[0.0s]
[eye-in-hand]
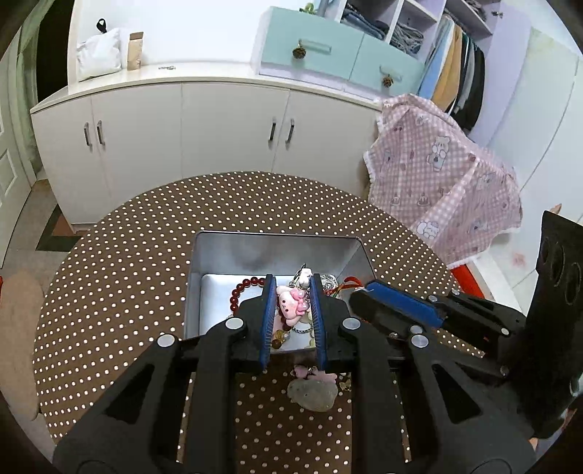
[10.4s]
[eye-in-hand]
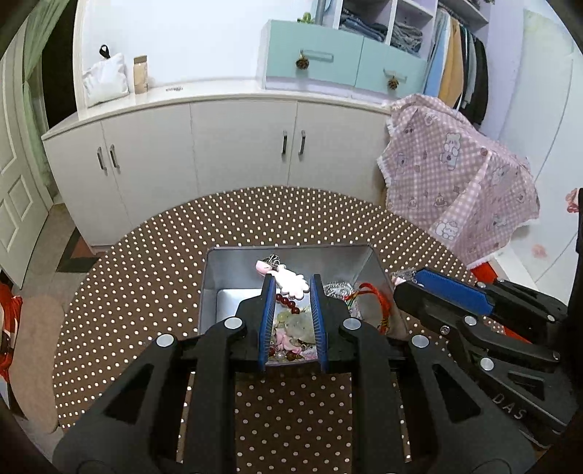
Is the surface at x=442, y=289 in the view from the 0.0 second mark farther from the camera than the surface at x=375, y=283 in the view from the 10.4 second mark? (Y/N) Y
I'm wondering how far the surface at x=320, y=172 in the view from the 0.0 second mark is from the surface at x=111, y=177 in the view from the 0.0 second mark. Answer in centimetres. 91.1
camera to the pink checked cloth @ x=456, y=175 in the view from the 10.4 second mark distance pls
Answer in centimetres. 58.9
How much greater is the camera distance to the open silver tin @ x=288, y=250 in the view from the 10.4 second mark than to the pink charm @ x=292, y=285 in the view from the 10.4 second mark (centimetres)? 5.1
